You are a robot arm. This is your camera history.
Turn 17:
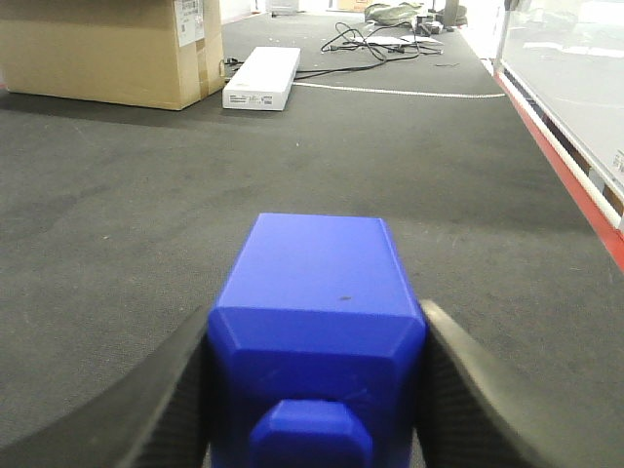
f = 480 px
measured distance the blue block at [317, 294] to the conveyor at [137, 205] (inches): 24.1
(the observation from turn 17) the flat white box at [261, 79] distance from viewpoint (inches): 45.7
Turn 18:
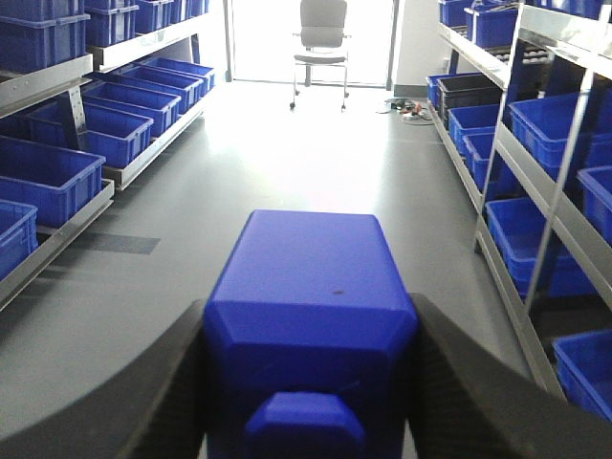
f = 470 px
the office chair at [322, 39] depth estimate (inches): 171.4
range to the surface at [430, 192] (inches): 103.0
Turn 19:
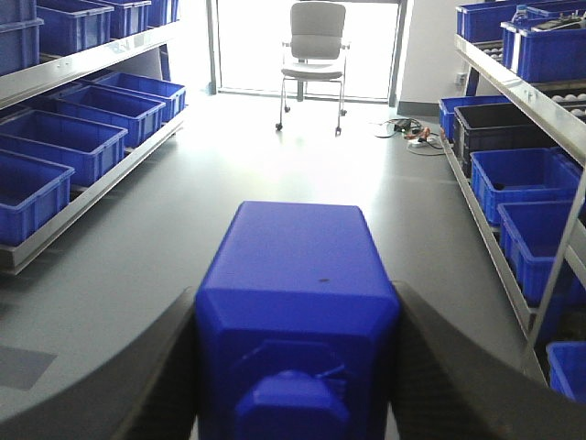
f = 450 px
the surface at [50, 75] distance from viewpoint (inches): 65.0
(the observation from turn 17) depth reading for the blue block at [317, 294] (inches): 4.1
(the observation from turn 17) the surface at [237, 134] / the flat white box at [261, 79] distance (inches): 10.7
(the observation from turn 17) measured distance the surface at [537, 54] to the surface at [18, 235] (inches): 47.6
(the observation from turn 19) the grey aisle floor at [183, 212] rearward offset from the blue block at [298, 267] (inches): 84.5
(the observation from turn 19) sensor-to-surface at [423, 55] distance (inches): 146.7
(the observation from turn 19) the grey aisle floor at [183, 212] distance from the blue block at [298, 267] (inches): 87.2
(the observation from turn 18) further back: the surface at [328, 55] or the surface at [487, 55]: surface at [328, 55]
